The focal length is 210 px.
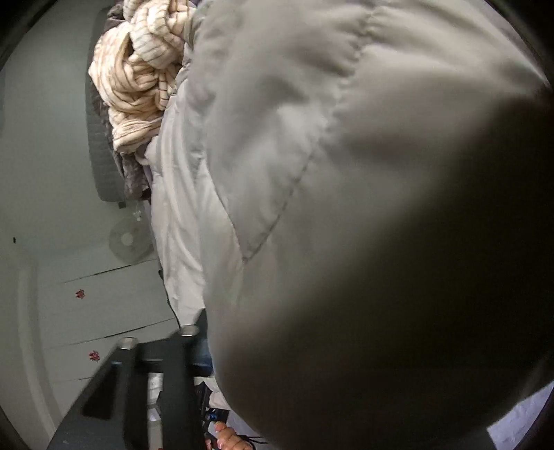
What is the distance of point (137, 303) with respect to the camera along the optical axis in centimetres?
159.9

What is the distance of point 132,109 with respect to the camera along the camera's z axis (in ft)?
1.06

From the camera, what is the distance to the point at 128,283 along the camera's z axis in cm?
163.6

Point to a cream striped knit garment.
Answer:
(138, 69)

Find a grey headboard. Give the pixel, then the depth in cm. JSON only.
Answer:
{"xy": [100, 138], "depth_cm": 82.1}

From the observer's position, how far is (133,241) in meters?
1.75

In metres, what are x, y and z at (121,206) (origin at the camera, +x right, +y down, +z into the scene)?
(-1.394, -0.278, 1.620)

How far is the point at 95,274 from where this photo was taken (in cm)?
145.1

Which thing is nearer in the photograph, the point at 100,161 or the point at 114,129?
the point at 114,129

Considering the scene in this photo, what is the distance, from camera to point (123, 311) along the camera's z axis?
1.49 metres

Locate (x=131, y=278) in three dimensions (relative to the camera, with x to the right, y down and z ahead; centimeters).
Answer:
(-132.3, 40.0, 167.8)

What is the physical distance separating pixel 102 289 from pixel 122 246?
47.1cm

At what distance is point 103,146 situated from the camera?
34.62 inches

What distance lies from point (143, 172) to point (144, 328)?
1655 mm

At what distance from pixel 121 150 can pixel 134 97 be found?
12.0 centimetres

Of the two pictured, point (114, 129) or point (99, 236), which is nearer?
point (114, 129)

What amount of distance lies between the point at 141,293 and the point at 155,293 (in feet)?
0.46

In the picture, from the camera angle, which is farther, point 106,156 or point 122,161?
point 106,156

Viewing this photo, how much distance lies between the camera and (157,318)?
1633mm

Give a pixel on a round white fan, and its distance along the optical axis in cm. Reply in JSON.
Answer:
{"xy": [129, 241], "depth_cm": 172.4}
